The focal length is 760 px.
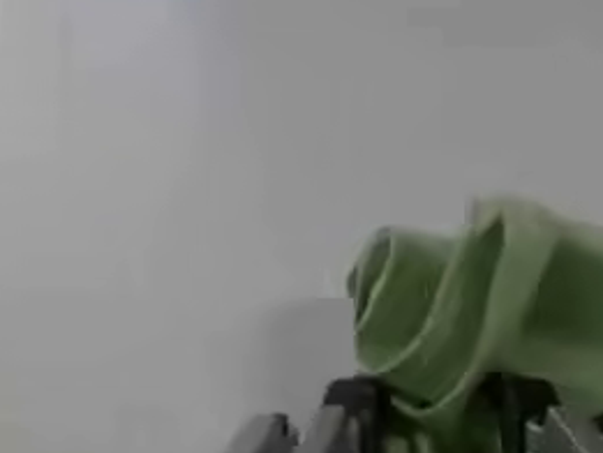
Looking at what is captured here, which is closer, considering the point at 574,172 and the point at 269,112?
the point at 574,172

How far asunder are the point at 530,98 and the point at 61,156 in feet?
0.673

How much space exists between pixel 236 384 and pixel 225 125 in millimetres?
135

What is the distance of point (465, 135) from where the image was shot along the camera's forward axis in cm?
32.3

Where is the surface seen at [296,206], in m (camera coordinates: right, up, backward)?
(-0.001, 0.007, -0.292)

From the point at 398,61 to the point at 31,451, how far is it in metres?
0.238

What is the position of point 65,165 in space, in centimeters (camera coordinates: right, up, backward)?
(-9.1, 2.4, -31.3)

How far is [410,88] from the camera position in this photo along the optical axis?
1.146ft

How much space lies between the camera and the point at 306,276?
0.867ft

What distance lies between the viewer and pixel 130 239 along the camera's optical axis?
0.280 metres

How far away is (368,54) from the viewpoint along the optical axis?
37.2cm

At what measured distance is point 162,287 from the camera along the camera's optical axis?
0.261 metres

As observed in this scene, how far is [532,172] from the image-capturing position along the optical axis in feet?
0.991

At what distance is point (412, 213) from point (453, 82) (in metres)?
0.098

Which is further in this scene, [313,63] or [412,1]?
[412,1]

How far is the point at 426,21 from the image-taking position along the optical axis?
39.5 centimetres

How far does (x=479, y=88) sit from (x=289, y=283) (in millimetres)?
148

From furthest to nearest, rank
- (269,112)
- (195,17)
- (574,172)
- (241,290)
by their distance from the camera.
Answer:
(195,17) > (269,112) > (574,172) > (241,290)

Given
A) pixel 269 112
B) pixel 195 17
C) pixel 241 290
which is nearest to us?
pixel 241 290

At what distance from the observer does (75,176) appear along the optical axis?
0.308 m

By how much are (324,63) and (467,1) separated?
104 millimetres

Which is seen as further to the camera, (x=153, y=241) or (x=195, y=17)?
(x=195, y=17)

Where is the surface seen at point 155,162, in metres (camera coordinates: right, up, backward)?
(-0.057, 0.025, -0.313)
